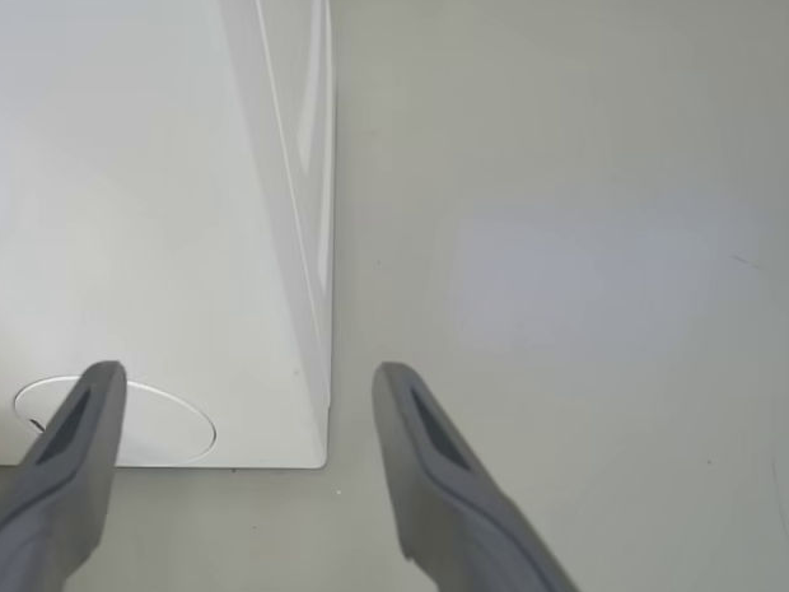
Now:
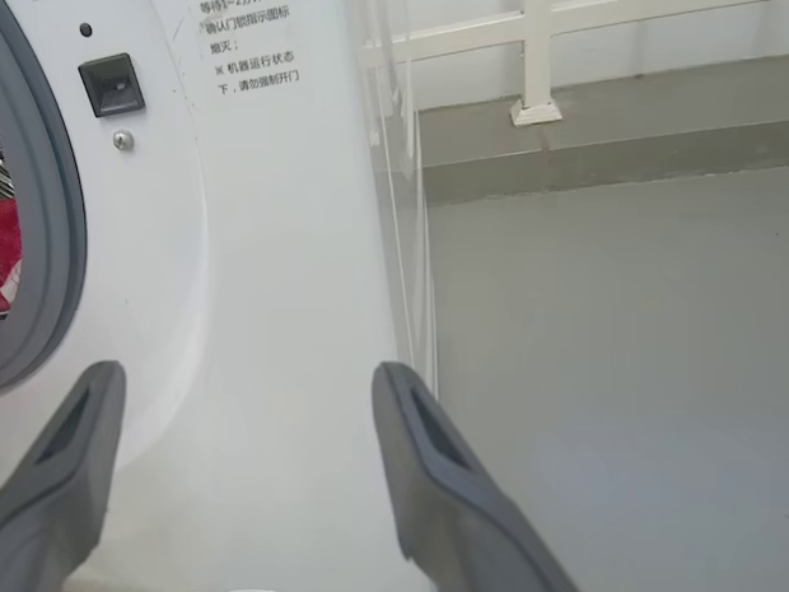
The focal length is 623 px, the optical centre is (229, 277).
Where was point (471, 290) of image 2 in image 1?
[377, 33]
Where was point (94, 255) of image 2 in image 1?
out of view
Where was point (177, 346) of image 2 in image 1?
out of view
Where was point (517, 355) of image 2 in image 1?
[428, 100]
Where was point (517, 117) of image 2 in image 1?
out of view
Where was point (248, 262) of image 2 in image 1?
out of view
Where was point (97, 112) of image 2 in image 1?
out of view
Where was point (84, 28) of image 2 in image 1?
out of view
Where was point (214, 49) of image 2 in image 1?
out of view
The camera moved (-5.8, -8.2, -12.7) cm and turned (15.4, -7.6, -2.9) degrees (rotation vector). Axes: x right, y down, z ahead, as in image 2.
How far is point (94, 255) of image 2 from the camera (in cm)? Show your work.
In image 1: out of view, so can't triangulate
Depth ~ 28.9 cm
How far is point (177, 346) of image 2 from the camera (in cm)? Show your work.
In image 1: out of view, so can't triangulate
Depth ~ 29.6 cm
